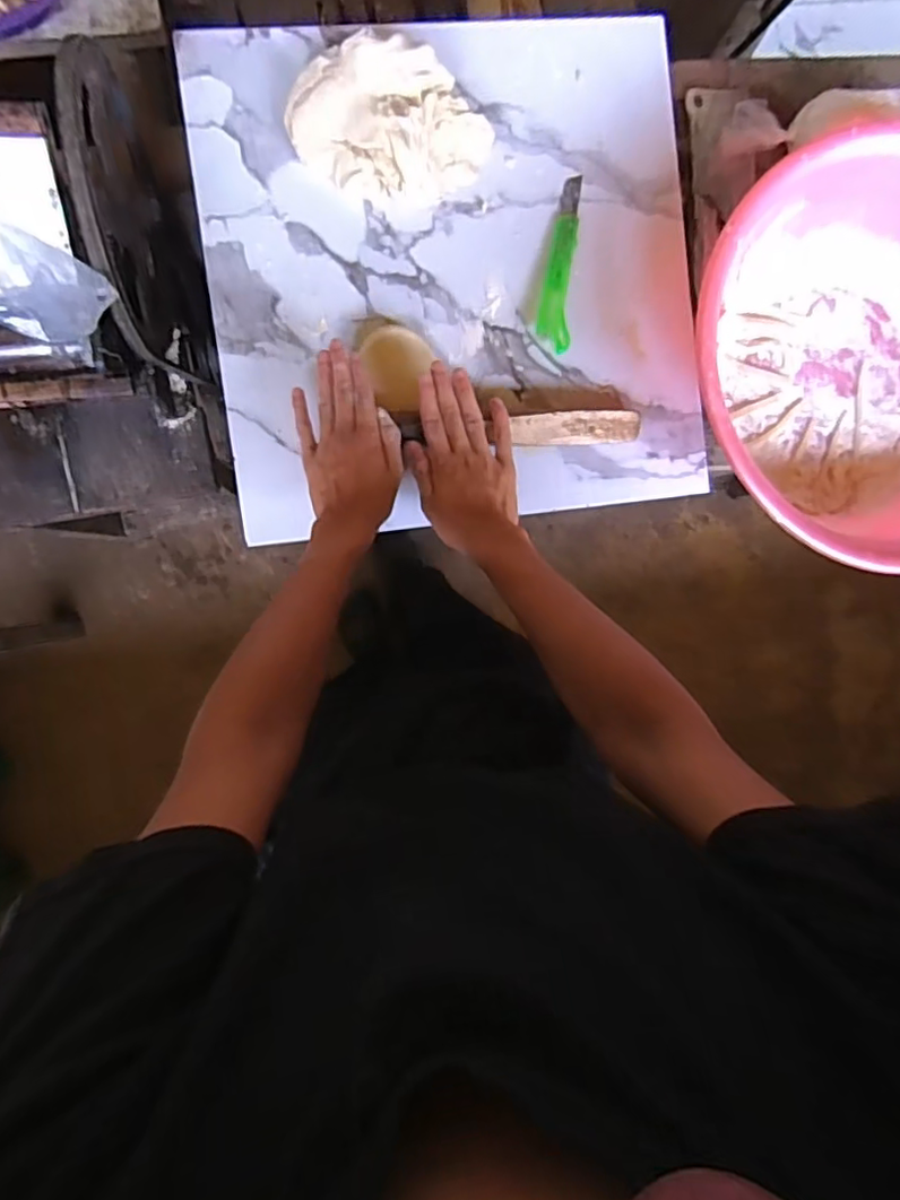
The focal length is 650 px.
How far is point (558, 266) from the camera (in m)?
0.665
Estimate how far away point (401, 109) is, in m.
0.598
